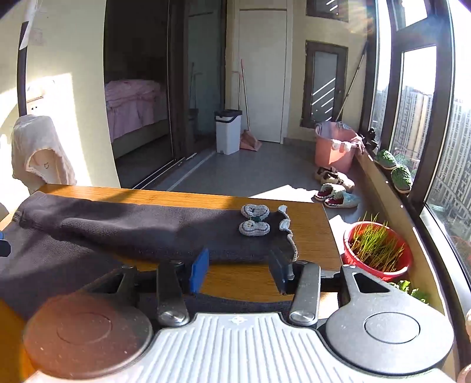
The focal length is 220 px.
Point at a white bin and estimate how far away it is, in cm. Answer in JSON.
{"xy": [228, 120], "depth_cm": 179.2}
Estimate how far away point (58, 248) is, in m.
0.194
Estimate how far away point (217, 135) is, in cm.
192.6
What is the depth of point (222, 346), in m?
0.046
